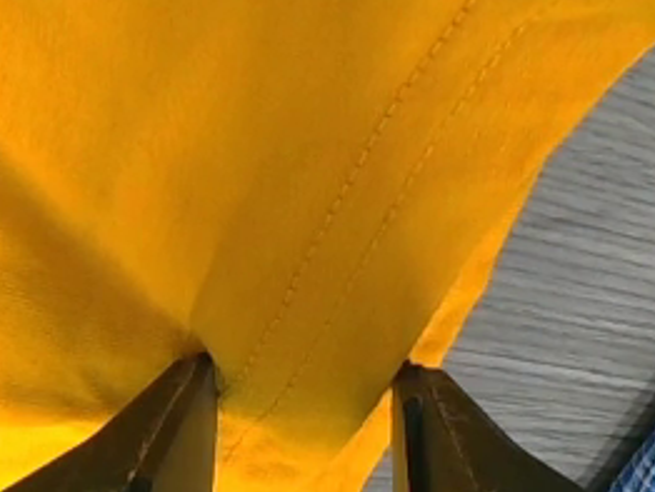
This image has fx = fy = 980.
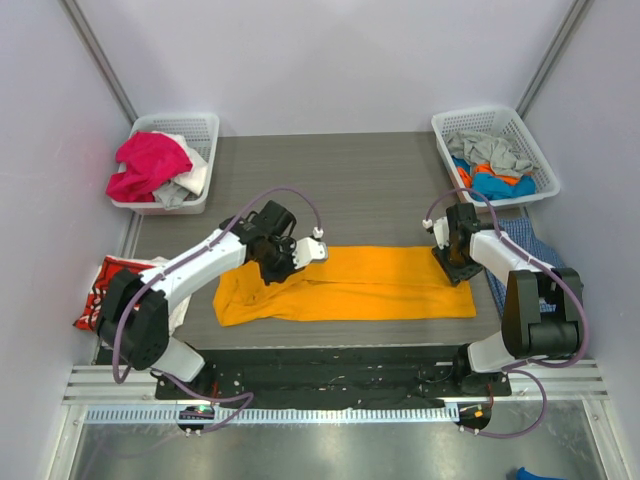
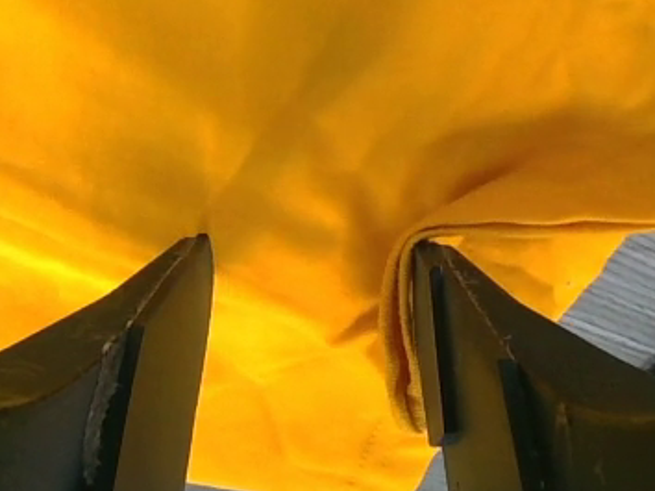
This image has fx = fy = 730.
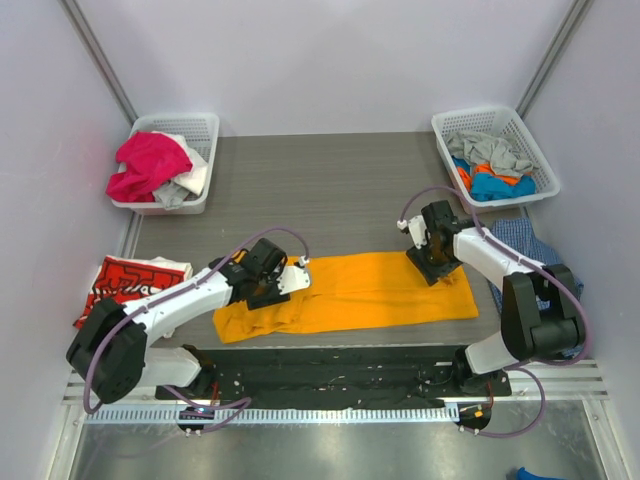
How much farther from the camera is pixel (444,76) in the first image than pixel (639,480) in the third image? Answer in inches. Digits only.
2.9

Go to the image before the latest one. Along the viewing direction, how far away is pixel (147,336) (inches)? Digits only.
3.8

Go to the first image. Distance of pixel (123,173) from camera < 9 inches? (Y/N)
Y

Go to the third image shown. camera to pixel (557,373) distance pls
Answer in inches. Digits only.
3.2

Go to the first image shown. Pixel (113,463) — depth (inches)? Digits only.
3.8

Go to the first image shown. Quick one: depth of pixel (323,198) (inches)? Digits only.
5.3

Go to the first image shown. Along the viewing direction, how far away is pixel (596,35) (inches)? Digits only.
5.0

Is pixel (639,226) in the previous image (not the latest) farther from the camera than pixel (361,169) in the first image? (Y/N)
Y

